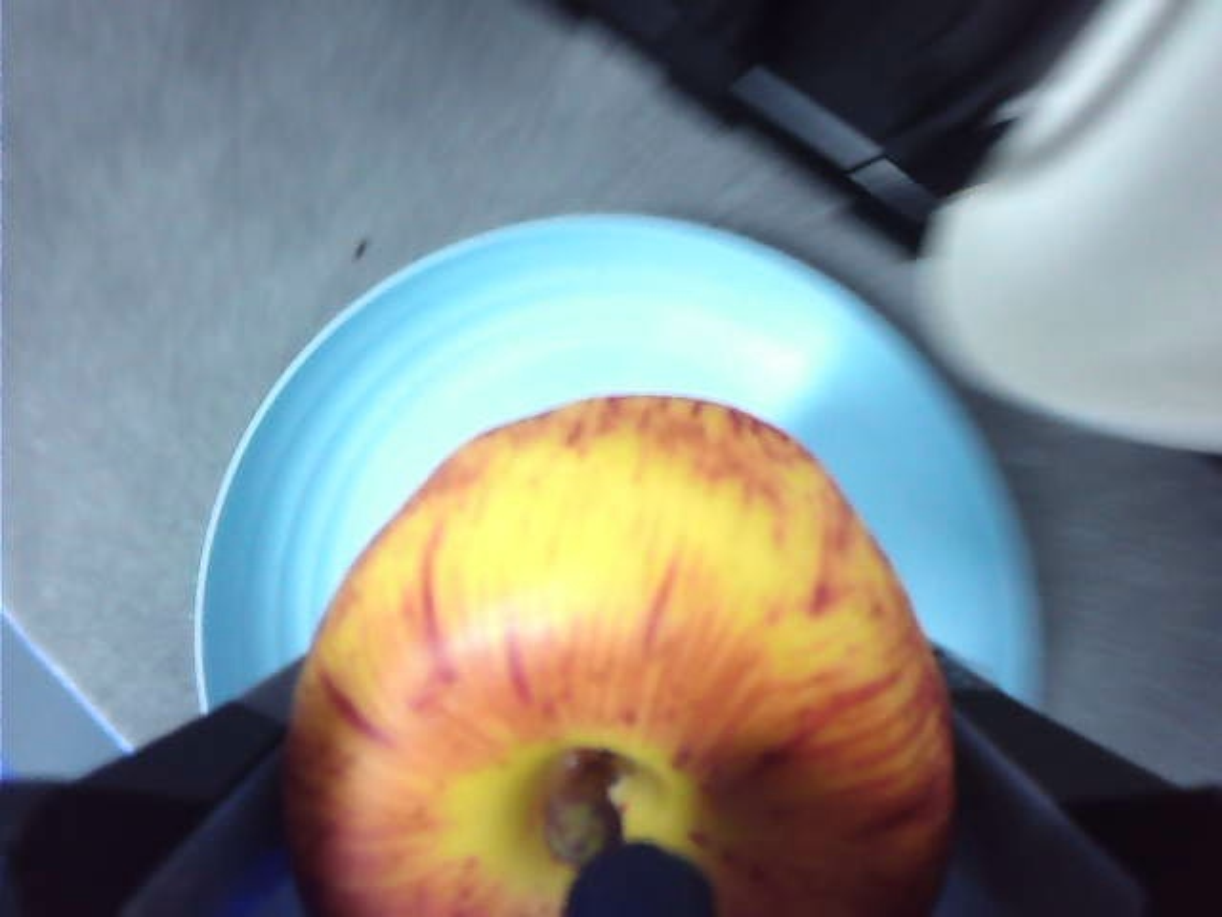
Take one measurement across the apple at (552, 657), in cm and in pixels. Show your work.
Actual size ≈ 6.3 cm
Edges: (308, 657), (932, 657)
Size in the image = 932 − 308 = 624 px
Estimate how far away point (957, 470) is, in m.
0.206
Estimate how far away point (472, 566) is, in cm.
7.9
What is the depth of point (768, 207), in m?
0.239
